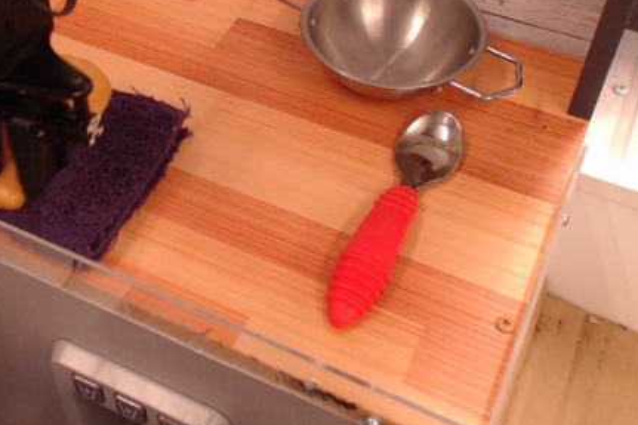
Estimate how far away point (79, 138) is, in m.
0.371
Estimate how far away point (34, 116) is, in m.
0.366
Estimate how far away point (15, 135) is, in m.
0.372
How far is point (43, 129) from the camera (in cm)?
37.2
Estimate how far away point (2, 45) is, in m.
0.361
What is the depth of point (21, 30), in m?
0.371
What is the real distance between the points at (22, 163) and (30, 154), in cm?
0.9
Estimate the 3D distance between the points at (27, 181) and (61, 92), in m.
0.056
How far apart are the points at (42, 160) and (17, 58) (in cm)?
4.4
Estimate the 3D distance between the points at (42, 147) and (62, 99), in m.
0.022
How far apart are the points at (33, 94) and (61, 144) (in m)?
0.038
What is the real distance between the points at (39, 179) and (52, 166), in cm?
1.7
